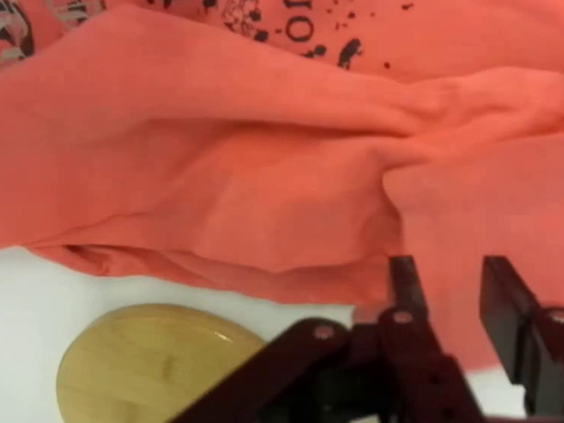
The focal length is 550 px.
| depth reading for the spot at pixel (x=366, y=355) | 12 centimetres |
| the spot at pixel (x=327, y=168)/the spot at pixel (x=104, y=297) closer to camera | the spot at pixel (x=327, y=168) |
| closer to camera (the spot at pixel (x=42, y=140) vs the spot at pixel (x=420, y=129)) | the spot at pixel (x=420, y=129) |
